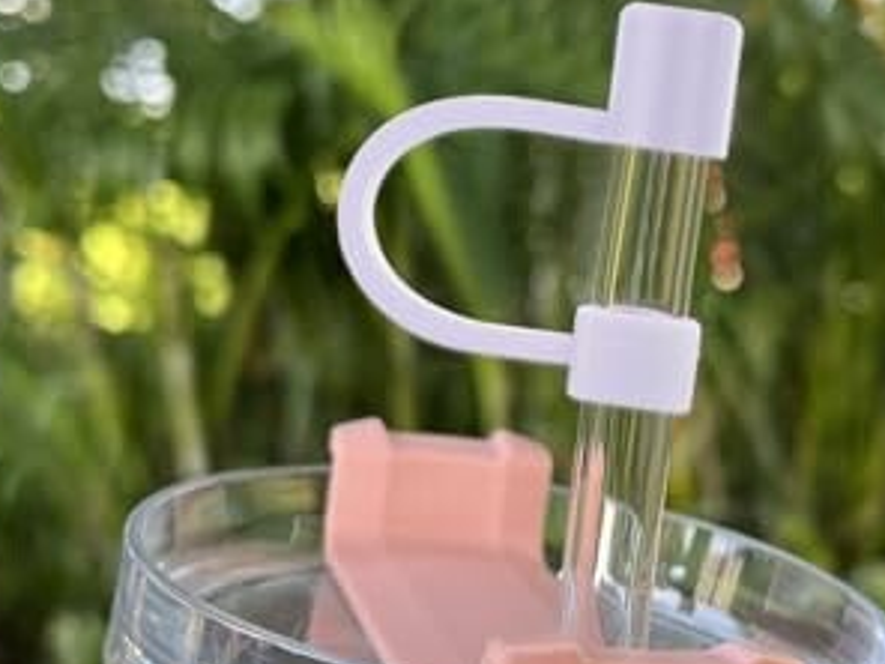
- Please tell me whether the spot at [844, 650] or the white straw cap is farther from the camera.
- The spot at [844, 650].
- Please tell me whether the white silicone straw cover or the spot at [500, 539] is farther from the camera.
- The spot at [500, 539].
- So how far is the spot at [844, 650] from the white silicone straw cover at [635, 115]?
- About 9 centimeters.
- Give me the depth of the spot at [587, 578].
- About 33 centimeters.
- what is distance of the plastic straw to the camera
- About 32 centimeters.
